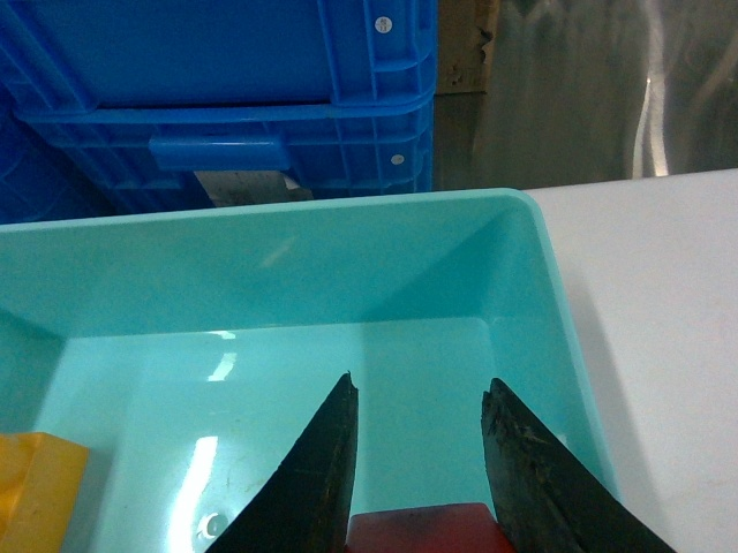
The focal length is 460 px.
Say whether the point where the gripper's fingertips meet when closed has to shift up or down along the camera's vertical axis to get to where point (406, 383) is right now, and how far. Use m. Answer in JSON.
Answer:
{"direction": "down", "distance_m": 0.030}

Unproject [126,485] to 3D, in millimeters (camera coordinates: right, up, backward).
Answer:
(-130, -103, -240)

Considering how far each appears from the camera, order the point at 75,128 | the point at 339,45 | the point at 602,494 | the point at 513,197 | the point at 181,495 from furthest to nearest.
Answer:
the point at 75,128 → the point at 339,45 → the point at 181,495 → the point at 513,197 → the point at 602,494

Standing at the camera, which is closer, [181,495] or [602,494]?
[602,494]

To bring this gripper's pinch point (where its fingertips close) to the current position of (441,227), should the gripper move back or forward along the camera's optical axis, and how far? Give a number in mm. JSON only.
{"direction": "forward", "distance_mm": 108}

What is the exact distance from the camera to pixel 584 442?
146mm

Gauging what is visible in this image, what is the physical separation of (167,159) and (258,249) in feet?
0.590

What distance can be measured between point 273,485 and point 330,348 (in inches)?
8.00

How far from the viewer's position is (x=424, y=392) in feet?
0.830

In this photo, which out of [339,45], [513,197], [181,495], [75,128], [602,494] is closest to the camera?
[602,494]

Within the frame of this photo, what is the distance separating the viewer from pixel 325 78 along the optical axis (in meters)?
0.304

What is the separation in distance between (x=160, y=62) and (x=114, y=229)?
155 millimetres

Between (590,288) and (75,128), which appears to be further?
(75,128)

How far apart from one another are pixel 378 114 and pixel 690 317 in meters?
0.230

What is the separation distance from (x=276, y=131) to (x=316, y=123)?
3.0 cm

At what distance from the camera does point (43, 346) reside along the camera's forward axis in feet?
0.950

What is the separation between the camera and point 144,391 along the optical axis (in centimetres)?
26.9

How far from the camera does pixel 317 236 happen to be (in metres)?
0.215

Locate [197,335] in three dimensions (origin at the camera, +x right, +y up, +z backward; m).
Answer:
(-0.110, -0.029, -0.284)

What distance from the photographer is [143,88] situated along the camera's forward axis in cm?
32.0

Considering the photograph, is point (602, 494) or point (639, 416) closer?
point (602, 494)

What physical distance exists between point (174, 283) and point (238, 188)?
0.559ft

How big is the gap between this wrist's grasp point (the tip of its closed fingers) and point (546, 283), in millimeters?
96

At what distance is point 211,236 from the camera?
21.4 centimetres

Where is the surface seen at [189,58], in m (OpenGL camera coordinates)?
(-0.120, 0.149, -0.298)

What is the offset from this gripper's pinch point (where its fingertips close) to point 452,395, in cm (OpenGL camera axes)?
(3.2, -3.6, -14.9)

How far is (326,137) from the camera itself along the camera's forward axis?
1.100 feet
